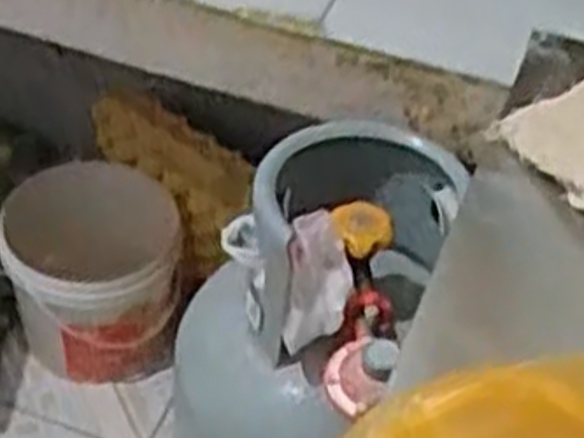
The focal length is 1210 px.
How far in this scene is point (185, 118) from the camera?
150.0 cm

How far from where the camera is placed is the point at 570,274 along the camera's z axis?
82.7 cm

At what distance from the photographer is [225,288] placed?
1.120 m

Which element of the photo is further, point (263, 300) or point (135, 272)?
point (135, 272)

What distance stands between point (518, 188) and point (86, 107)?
0.890 meters

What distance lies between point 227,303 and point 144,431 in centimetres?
57.8

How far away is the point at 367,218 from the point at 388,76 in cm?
13.5

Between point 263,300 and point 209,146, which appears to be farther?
point 209,146

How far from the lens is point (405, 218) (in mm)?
1122

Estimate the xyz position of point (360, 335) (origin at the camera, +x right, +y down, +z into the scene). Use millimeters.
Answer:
(58, 98, 1022)

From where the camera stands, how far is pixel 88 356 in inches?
65.95

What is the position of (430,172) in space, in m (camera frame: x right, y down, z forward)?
(0.121, -0.040, 1.079)

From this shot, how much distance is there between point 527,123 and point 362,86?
0.210m

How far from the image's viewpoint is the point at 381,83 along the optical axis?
1084 mm

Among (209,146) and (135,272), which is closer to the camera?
(209,146)

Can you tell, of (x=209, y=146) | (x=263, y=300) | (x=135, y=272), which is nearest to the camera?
(x=263, y=300)

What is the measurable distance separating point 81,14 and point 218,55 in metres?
0.132

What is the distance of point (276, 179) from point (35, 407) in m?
0.748

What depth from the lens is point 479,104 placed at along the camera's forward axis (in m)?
1.070

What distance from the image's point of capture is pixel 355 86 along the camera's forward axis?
1089 millimetres

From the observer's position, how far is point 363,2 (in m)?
1.170

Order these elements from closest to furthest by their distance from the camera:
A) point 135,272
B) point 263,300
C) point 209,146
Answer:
point 263,300 < point 209,146 < point 135,272

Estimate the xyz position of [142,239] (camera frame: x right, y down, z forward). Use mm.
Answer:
(-209, 28, 1694)
